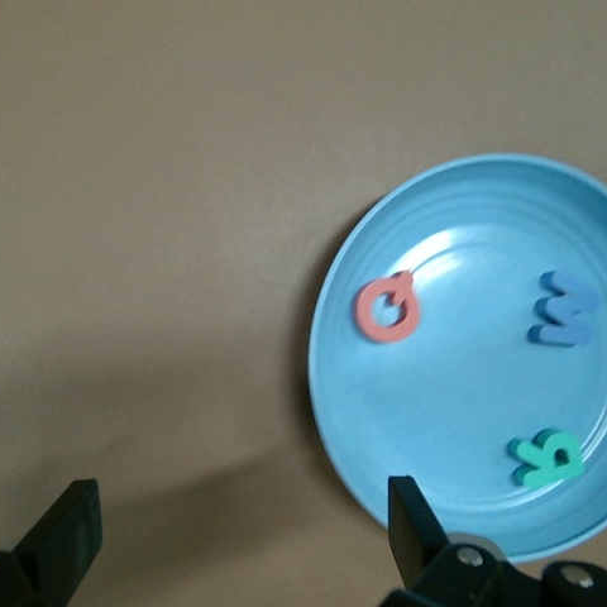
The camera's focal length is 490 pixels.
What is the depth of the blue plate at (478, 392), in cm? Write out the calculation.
True size: about 19.0 cm
Edges: (493, 156), (493, 541)
Size in pixels = 541 - 156 = 385 px
Distance = focal length * true size / size in pixels = 490 * 19.0 / 385 = 24.2 cm
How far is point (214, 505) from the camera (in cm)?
24.1
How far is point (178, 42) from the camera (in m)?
0.241
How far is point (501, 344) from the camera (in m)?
0.256
